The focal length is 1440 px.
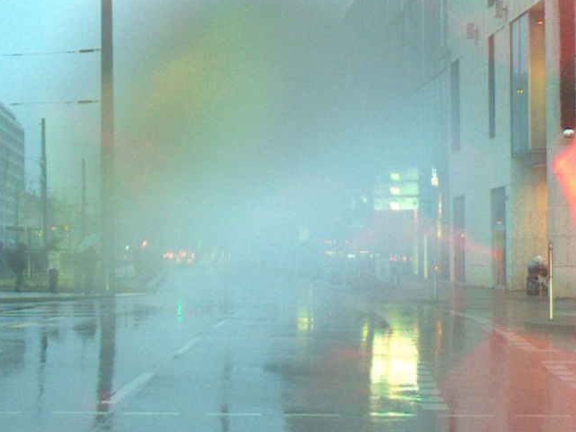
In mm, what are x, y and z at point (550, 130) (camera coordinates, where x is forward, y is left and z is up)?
(45901, -8342, 2577)

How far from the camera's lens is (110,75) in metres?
45.7

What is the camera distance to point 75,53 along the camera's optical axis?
45791mm

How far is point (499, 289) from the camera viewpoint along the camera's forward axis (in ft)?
185

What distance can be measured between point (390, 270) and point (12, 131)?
21.4m

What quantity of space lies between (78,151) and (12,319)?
187 inches

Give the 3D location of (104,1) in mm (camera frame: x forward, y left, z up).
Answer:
(45681, 5807, 6476)

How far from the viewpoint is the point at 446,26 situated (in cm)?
6487

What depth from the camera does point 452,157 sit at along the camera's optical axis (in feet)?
204

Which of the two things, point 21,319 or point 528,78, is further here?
point 528,78

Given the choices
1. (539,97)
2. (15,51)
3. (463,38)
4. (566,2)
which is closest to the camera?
(15,51)

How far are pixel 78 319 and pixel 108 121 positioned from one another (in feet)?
27.1

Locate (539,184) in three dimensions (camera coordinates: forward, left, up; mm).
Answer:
(51152, -8915, 1072)

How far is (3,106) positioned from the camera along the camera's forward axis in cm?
3914

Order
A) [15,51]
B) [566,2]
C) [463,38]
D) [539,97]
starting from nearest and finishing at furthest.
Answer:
[15,51]
[566,2]
[539,97]
[463,38]

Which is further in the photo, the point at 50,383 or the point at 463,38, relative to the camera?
the point at 463,38

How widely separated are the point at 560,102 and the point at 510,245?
7701 mm

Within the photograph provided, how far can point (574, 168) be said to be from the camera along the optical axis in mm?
45269

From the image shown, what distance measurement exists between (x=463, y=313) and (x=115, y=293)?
54.9 feet

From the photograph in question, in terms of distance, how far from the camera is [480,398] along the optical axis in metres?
56.1

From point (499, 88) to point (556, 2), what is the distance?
25.7 feet

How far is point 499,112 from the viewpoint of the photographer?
52976 mm

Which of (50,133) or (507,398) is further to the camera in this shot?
(507,398)
